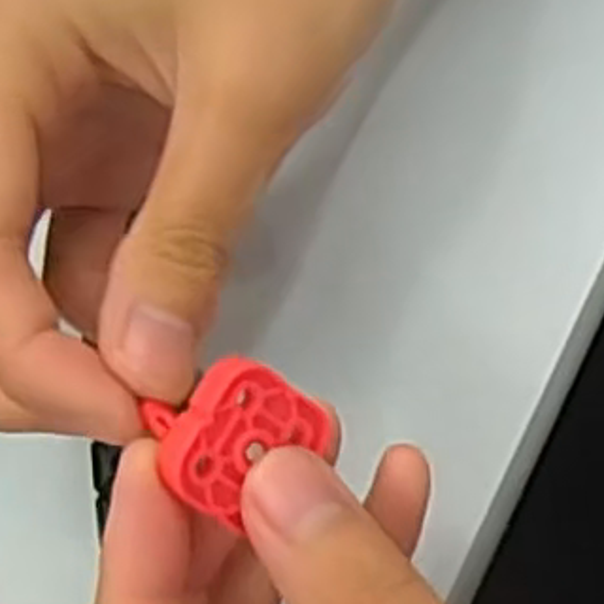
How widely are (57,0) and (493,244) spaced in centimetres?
13.4

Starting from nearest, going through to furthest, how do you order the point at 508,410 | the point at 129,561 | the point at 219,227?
the point at 129,561 → the point at 219,227 → the point at 508,410

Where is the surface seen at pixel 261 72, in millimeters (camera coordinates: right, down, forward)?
(-7, -40, 206)

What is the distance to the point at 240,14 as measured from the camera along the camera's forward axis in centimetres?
20.6

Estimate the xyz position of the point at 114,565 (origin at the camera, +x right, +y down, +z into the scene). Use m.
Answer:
(-0.030, 0.041, 0.186)

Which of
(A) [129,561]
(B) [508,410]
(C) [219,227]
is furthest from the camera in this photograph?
(B) [508,410]

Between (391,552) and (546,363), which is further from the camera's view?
(546,363)

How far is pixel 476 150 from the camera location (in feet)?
0.994

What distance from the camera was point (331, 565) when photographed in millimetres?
185

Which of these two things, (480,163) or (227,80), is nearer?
(227,80)

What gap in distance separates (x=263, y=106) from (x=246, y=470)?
0.207 ft

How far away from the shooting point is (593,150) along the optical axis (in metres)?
0.306

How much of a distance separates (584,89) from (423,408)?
9.5 centimetres

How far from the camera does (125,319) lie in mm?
201

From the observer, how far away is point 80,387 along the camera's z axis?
0.635ft

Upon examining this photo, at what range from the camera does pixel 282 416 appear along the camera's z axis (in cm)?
20.0

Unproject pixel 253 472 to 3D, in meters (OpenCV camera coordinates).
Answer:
(-0.008, 0.028, 0.194)

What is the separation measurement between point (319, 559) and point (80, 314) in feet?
0.285

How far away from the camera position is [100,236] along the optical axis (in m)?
0.251

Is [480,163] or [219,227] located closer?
[219,227]

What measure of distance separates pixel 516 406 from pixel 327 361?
46 millimetres

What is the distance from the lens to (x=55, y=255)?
0.248 metres
